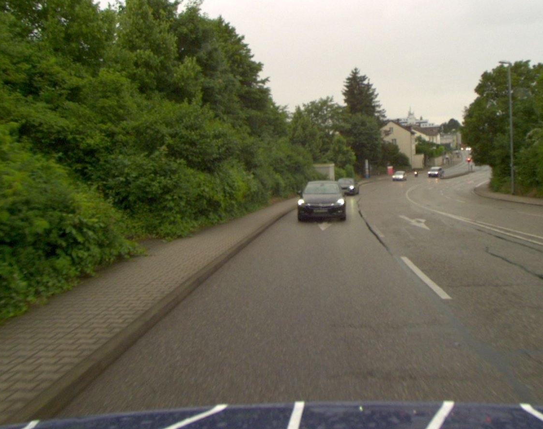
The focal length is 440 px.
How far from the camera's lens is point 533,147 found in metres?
31.2

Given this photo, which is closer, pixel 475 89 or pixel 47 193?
pixel 47 193

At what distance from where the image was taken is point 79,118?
13.6 m

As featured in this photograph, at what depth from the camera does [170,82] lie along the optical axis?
22.8m

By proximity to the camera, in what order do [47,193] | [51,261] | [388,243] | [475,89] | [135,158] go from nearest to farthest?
[47,193] < [51,261] < [388,243] < [135,158] < [475,89]

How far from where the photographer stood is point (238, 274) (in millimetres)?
8059

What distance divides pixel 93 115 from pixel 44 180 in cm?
792

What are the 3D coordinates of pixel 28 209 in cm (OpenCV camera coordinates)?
(-287, -8, 548)

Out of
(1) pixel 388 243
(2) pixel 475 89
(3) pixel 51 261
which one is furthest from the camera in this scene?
(2) pixel 475 89

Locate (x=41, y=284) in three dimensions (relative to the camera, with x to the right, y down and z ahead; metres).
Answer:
(-2.99, 0.90, 6.09)

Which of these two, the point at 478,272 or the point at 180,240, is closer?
the point at 478,272

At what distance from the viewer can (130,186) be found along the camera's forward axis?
11.7 m

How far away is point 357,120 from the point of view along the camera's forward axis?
7582 cm

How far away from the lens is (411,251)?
32.5ft

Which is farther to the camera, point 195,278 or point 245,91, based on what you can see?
point 245,91

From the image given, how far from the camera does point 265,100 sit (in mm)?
40721

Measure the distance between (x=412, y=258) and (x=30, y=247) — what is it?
6924 mm

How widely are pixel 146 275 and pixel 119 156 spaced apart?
628 centimetres

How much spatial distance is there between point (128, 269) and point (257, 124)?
3140 cm

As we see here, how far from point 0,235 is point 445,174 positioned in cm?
7808

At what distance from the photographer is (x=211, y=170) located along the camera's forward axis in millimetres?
15084

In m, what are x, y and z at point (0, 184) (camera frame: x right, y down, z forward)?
(-3.00, -0.35, 5.13)

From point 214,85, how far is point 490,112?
3211cm
